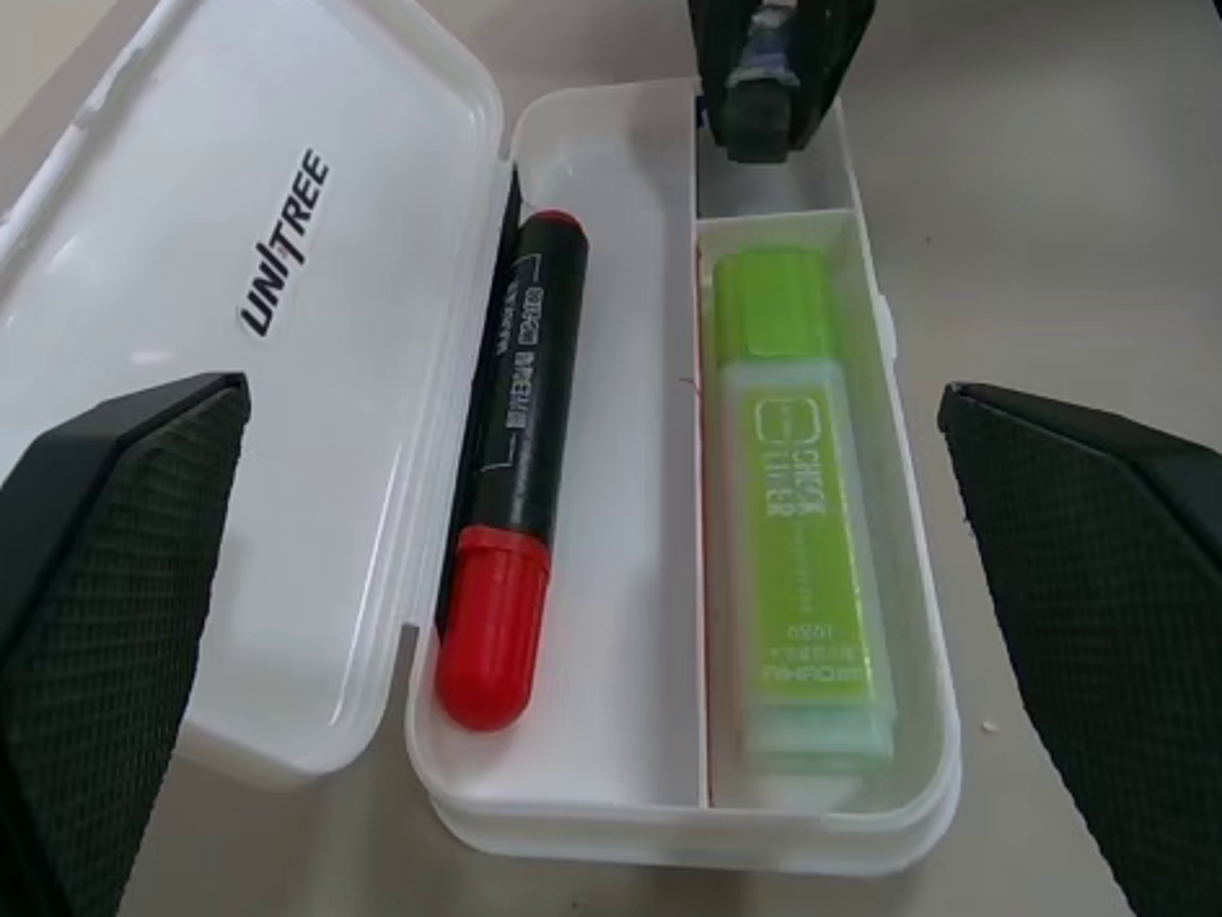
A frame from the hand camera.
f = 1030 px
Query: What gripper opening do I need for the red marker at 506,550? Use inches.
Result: ~0.6 inches
